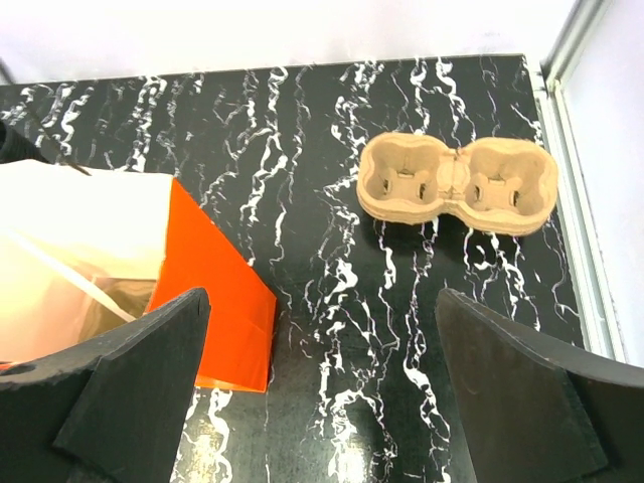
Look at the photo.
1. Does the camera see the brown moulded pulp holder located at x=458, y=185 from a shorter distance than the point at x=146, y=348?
Nope
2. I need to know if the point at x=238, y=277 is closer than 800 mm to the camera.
Yep
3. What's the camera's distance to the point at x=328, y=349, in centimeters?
45.0 cm
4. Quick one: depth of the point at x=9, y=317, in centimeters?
35.8 cm
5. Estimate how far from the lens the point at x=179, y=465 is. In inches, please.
16.5 in
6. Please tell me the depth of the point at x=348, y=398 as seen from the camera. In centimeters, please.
42.6 cm
